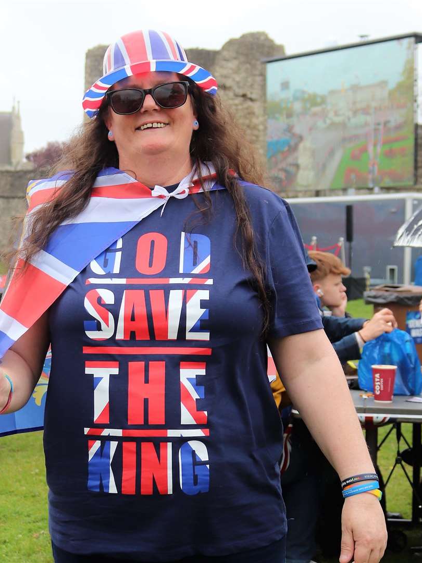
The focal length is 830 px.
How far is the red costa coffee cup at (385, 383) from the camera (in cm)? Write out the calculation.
Edges: (384, 365), (384, 402)
Physical span ~ 15.7 cm
Span in pixels = 402 - 365 = 37 px
Distance = focal length * physical span / span in pixels = 830 * 15.7 / 37 = 352.2 cm
